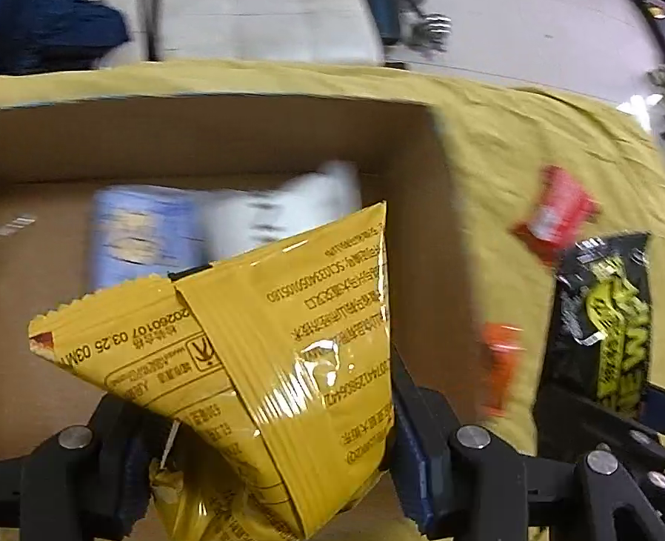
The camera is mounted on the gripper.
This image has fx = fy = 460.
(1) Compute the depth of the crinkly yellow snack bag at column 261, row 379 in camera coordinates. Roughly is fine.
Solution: about 3 inches
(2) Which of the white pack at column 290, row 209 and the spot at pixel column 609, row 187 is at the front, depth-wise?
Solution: the white pack at column 290, row 209
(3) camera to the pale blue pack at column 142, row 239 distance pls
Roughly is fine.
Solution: about 11 inches
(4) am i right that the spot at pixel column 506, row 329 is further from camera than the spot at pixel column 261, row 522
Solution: yes
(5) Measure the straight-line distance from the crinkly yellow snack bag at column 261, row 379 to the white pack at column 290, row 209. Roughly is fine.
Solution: about 9 inches
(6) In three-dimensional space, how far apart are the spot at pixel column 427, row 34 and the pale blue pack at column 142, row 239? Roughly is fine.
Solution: about 51 inches
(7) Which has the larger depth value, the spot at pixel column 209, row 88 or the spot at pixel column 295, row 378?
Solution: the spot at pixel column 209, row 88
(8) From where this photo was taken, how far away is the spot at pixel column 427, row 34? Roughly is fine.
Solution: about 50 inches
